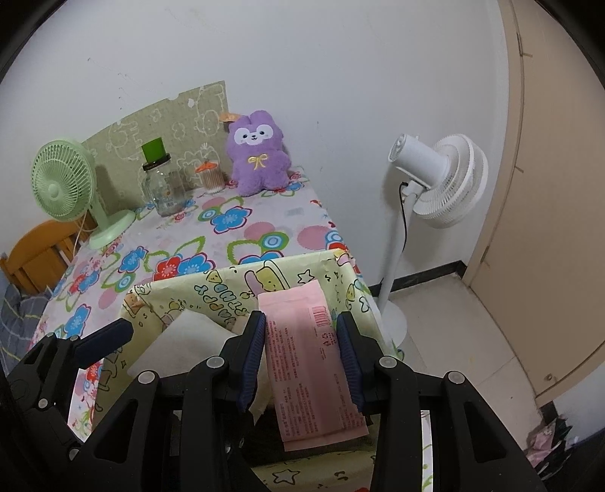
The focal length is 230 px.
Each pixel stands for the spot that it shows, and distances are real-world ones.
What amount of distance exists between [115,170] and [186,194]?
26.7 cm

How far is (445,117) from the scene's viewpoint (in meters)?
0.57

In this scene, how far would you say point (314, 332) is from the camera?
0.12 meters

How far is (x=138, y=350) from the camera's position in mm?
152

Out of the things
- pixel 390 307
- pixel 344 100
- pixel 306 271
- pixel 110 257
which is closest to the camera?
pixel 306 271

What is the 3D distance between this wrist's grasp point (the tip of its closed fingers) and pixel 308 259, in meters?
0.06

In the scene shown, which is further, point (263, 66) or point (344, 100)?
point (344, 100)

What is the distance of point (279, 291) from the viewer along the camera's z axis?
140 millimetres

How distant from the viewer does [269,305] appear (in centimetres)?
13.1

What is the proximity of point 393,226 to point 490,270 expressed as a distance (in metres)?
0.63

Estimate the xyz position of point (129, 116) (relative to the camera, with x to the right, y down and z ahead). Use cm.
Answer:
(-46.7, -39.1, 41.6)

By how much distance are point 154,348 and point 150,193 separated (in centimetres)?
46.2

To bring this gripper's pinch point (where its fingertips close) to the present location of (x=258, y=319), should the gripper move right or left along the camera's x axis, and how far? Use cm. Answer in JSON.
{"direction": "left", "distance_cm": 2.2}

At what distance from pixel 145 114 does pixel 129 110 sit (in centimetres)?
5.8

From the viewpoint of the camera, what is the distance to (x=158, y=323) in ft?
0.62

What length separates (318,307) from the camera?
12.7 cm

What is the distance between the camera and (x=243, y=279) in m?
0.18

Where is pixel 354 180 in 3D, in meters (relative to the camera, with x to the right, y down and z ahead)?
(0.169, -0.249, 0.693)

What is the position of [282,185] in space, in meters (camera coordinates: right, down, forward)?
(-0.041, -0.164, 0.502)

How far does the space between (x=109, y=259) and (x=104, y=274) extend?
0.05 meters

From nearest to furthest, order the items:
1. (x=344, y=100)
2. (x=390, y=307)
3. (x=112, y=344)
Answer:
(x=112, y=344), (x=344, y=100), (x=390, y=307)

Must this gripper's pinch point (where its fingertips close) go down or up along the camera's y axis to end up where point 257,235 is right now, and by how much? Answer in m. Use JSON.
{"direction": "up", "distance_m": 0.076}

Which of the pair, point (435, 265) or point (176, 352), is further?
point (435, 265)

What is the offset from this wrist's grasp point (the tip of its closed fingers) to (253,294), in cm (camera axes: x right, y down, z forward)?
(-4.0, -0.8, 5.8)

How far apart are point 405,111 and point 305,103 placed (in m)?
0.32

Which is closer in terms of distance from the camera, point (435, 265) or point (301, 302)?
point (301, 302)

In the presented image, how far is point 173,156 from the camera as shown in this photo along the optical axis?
532mm
